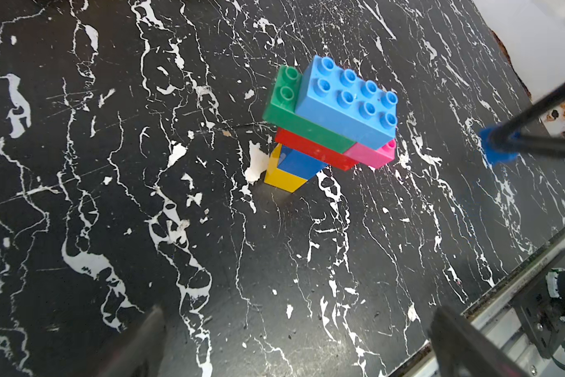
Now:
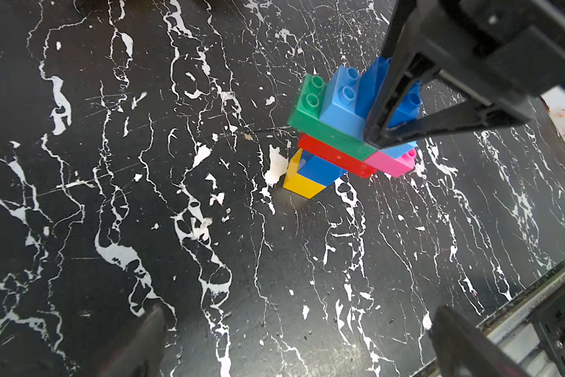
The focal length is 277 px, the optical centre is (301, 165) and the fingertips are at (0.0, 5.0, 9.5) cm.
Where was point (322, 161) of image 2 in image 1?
[302, 155]
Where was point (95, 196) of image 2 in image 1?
[60, 203]
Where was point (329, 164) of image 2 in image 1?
[309, 158]
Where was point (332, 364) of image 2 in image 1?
[317, 361]
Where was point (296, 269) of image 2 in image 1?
[279, 268]
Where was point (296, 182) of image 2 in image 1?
[277, 177]
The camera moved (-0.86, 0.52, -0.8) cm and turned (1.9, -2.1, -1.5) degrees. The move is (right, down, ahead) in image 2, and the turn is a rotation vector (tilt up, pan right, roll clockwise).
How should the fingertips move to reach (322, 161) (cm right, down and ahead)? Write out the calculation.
Same point in image 1: (302, 155)
Lens distortion: small
With the camera's turn undone = (302, 155) rotated by (-1.9, 2.1, 1.5) degrees = (312, 164)
Shift in x = 312 − 322 = -10 px
Pixels from centre = 312 − 301 = 11 px
Depth = (focal length × move right − pixels from centre × move ahead) ÷ shift = (277 × (-0.86) − 11 × (-0.8)) ÷ (-10) = (-238.22 − (-8.8)) ÷ (-10) = -229.42 ÷ (-10) = 22.9 cm
Right of the camera = (x − centre x) × depth ÷ focal length = (322 − 301) × 22.9 ÷ 277 = 1.7 cm
Down from the camera = (y − centre y) × depth ÷ focal length = (161 − 165) × 22.9 ÷ 277 = -0.3 cm
Offset = (right, down, depth) − fingertips = (1.7, -0.3, 22.9) − (0.0, 5.0, 9.5) = (1.7, -5.3, 13.4) cm
Between the fingers? no
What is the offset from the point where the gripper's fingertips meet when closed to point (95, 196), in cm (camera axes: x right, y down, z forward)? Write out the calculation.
Same point in image 1: (60, 203)
Lens distortion: small
With the camera's turn undone = (60, 203) rotated by (-1.9, 2.1, 1.5) degrees = (75, 205)
Shift in x = 75 − 95 = -20 px
Pixels from centre = 75 − 301 = -226 px
Depth = (focal length × move right − pixels from centre × move ahead) ÷ shift = (277 × (-0.86) − (-226) × (-0.8)) ÷ (-20) = (-238.22 − 180.8) ÷ (-20) = -419.02 ÷ (-20) = 21.0 cm
Right of the camera ≈ -15.7 cm
Down from the camera ≈ 2.2 cm
Offset = (right, down, depth) − fingertips = (-15.7, 2.2, 21.0) − (0.0, 5.0, 9.5) = (-15.7, -2.8, 11.5) cm
Between the fingers? no
